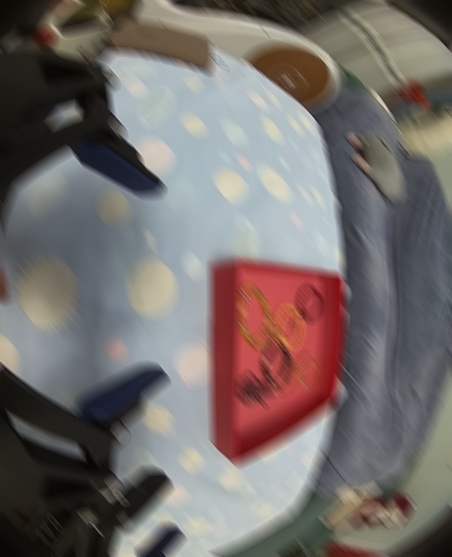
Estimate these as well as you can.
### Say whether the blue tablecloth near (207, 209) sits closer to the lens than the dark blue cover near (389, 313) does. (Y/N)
Y

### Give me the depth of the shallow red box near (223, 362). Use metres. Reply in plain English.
In this image, the depth of the shallow red box near (223, 362) is roughly 0.212 m.

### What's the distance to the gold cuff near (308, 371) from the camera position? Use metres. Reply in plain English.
The gold cuff near (308, 371) sits 0.341 m from the camera.

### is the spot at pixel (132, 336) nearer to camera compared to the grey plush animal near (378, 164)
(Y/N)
Y

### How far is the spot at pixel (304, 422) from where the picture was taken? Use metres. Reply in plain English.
The image puts the spot at pixel (304, 422) at a depth of 0.266 m.

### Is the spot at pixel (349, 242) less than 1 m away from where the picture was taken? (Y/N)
Y

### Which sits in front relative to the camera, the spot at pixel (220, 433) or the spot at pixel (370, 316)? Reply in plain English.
In this photo, of the spot at pixel (220, 433) and the spot at pixel (370, 316), the one closer to the camera is the spot at pixel (220, 433).

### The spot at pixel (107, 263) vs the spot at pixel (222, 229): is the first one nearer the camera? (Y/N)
Y

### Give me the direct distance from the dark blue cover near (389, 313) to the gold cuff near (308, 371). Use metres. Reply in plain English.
The distance separating the dark blue cover near (389, 313) and the gold cuff near (308, 371) is roughly 0.799 m.

